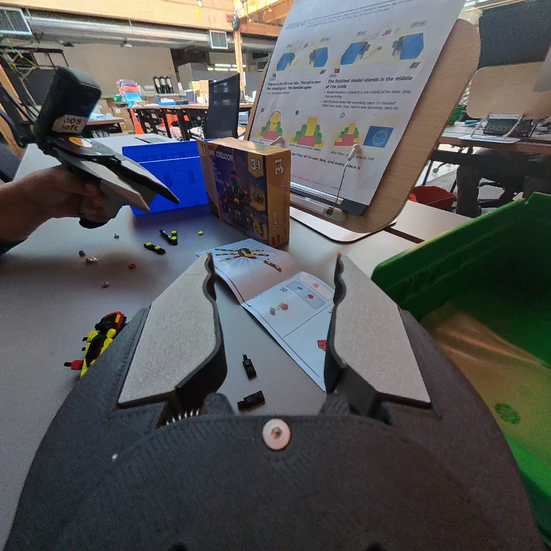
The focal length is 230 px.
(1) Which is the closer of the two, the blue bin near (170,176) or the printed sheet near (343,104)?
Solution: It's the printed sheet.
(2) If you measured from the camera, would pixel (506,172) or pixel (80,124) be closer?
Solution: It looks like pixel (80,124) is nearer.
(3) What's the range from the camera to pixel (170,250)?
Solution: It's about 38.0 cm away.
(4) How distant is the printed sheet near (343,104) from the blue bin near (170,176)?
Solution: Close to 33.9 cm.
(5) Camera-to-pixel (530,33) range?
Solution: I'd say 90.4 cm.
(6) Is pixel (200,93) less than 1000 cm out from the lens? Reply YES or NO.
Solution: YES.
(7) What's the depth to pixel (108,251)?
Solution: That's 38.1 cm.
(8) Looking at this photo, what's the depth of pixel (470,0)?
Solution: 406.9 cm from the camera.
